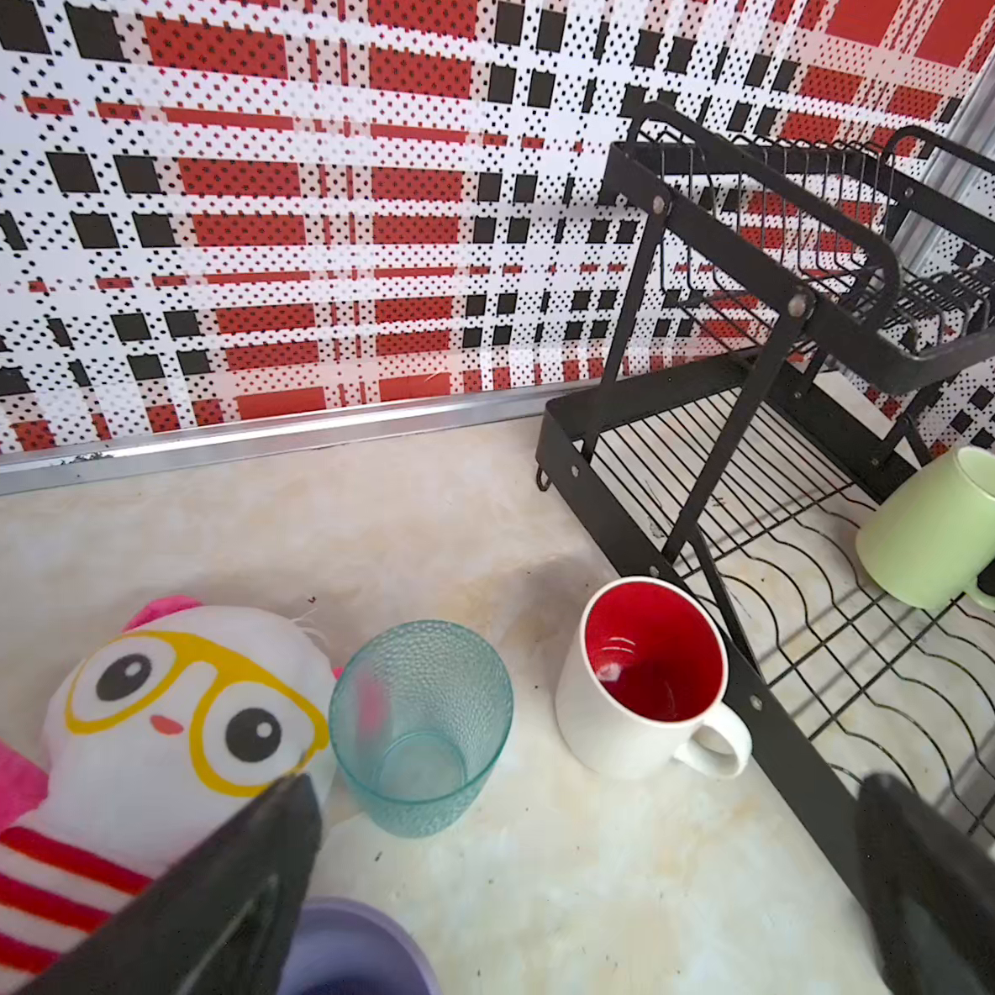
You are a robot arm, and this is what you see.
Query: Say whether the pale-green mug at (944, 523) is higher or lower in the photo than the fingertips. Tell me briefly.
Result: In the photo, the pale-green mug at (944, 523) appears higher than the fingertips.
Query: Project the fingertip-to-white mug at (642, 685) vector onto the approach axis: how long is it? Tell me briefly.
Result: It's 21.3cm.
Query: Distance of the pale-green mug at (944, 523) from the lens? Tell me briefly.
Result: It's about 41.3cm away.
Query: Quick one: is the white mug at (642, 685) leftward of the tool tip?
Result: no
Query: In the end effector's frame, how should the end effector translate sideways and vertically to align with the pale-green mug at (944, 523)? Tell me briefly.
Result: Move 26.6cm right and 12.2cm down.
